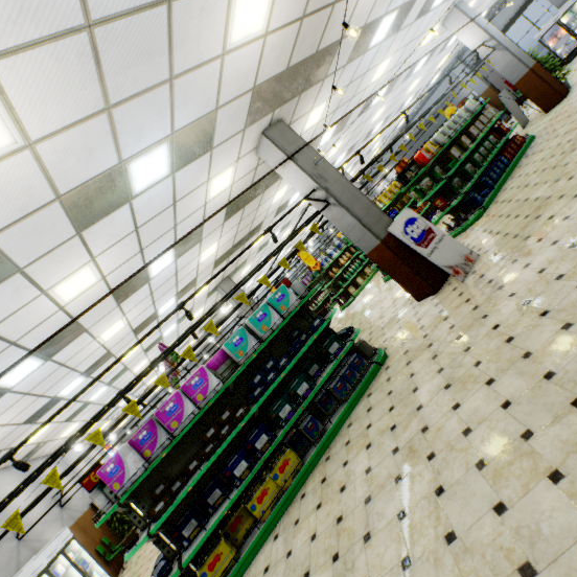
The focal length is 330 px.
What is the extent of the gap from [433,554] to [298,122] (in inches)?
333

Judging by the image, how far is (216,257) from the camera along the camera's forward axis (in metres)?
11.8

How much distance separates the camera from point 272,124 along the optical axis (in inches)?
283

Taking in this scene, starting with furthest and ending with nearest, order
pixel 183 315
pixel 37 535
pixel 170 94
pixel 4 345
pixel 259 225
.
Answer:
pixel 183 315 → pixel 259 225 → pixel 37 535 → pixel 4 345 → pixel 170 94

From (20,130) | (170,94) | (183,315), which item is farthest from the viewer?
(183,315)

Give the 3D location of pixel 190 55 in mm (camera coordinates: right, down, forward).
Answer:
(-1186, -2824, 3959)

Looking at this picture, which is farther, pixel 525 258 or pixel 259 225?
pixel 259 225

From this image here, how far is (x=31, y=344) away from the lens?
240 inches

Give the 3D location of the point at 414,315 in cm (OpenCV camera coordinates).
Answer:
(263, 54, 707)

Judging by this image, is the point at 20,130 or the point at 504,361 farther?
the point at 504,361

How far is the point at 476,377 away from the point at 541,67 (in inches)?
537

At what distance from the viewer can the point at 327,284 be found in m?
15.3

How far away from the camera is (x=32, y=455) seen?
12072 mm

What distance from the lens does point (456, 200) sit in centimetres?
878

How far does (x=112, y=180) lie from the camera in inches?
178

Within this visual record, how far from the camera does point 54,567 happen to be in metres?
7.51

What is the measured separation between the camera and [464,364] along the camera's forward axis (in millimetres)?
4199

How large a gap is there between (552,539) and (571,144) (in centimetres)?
830

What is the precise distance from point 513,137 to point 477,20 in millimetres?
4812

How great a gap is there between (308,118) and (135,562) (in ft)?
46.2

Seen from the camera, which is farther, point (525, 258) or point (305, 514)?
point (525, 258)

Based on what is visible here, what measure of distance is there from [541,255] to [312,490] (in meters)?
4.62

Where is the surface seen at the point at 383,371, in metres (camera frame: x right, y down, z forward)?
(1.70, 1.49, 6.12)
